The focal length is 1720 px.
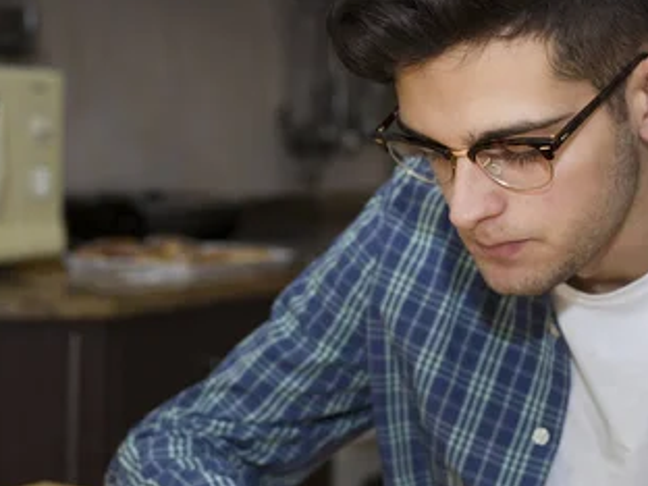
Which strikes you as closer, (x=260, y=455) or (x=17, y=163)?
(x=260, y=455)

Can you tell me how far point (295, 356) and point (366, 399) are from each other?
115mm

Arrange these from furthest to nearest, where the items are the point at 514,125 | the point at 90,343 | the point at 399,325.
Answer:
the point at 90,343
the point at 399,325
the point at 514,125

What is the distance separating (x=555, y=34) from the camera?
1380 millimetres

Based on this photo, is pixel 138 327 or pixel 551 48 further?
pixel 138 327

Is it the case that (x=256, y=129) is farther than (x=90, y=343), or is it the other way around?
(x=256, y=129)

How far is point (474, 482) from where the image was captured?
164 cm

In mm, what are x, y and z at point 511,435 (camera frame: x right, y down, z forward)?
(178, 182, 1623)

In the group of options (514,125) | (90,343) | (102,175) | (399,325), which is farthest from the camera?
(102,175)

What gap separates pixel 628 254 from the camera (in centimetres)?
155

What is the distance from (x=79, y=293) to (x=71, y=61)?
106 cm

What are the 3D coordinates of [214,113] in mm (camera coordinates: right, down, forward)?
(-257, -306, 4085)

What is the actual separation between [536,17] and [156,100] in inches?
102

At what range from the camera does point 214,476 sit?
1.54m

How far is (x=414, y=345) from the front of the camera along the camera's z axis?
1.69 meters

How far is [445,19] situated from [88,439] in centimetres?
149

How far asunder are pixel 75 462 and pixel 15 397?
142 mm

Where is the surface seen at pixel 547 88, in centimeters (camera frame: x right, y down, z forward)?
(18, -12, 137)

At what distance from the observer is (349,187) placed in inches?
172

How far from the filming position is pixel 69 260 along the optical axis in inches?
121

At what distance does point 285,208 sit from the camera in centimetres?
410

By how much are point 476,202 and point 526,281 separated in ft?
0.29

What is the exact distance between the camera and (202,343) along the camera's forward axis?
114 inches
